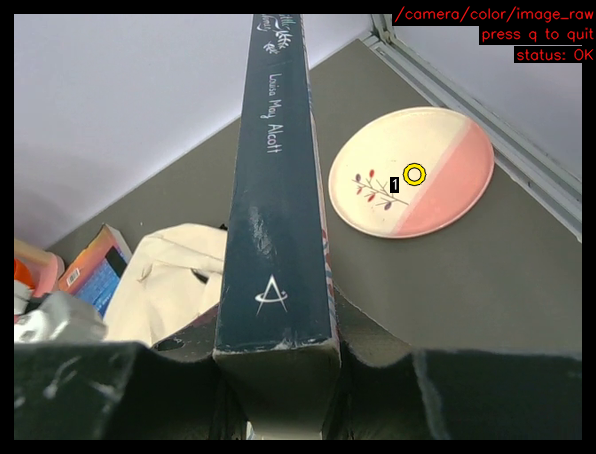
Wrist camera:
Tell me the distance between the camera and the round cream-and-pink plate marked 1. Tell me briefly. I'd estimate 45.5 centimetres.
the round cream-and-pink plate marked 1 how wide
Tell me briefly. I'd estimate 21.0 centimetres.
